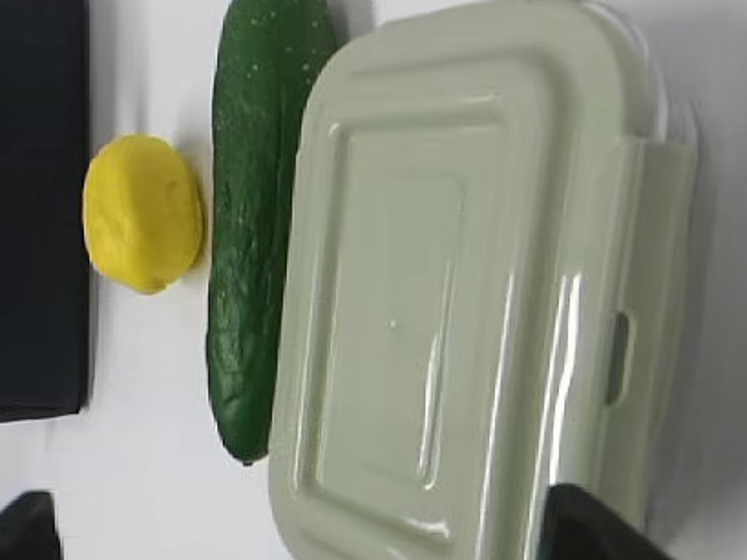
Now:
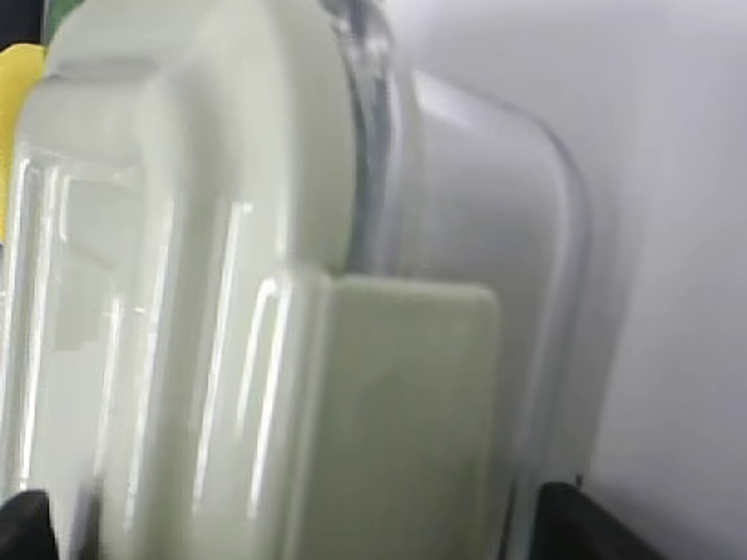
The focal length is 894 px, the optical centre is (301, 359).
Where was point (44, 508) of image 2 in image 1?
on the gripper
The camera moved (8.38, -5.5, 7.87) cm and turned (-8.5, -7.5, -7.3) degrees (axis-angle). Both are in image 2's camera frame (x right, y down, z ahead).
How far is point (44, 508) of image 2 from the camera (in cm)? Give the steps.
In image 1: it moves with the camera, so can't triangulate
Depth ~ 11.2 cm
